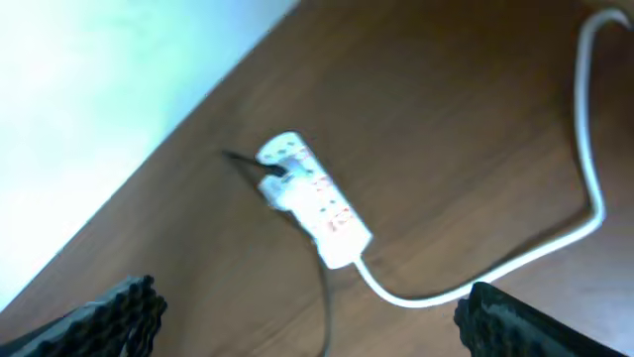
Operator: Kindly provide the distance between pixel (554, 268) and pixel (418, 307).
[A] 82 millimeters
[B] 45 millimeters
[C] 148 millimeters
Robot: C
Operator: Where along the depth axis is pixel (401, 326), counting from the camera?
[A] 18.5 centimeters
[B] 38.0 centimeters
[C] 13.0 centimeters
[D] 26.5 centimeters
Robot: B
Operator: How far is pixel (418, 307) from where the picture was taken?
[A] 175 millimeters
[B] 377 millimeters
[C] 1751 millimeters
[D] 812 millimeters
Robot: B
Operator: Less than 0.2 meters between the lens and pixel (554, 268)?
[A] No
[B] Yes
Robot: A
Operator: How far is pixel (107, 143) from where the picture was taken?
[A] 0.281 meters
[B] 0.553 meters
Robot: B
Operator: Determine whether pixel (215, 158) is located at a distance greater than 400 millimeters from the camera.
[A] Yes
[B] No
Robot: A
